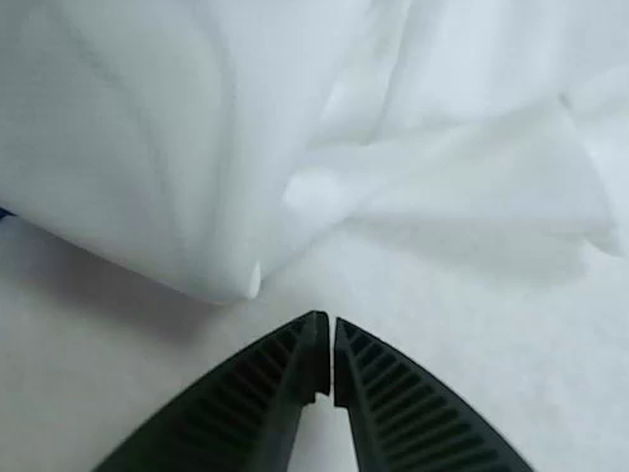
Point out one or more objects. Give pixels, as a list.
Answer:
- white shirt [199,110]

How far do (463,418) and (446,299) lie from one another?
0.042 metres

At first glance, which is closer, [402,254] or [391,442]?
[391,442]

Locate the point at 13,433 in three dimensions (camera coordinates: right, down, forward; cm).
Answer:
(-6.9, 4.6, 13.7)

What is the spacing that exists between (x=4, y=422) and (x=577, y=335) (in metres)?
0.135

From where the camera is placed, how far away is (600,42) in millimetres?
138

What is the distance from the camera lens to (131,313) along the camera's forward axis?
0.138 meters

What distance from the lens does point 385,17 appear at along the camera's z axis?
0.464 feet

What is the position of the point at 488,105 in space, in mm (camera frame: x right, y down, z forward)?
(43, -32, 138)

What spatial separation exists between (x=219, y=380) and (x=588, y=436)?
0.085 m

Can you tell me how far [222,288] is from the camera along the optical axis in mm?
133

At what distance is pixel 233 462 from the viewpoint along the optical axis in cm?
8.8

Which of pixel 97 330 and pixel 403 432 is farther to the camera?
pixel 97 330

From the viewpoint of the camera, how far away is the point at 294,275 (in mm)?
136

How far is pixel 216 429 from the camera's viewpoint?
0.095 m

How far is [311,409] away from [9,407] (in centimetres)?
7.0

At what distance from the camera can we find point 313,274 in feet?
0.447

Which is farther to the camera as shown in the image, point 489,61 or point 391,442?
point 489,61
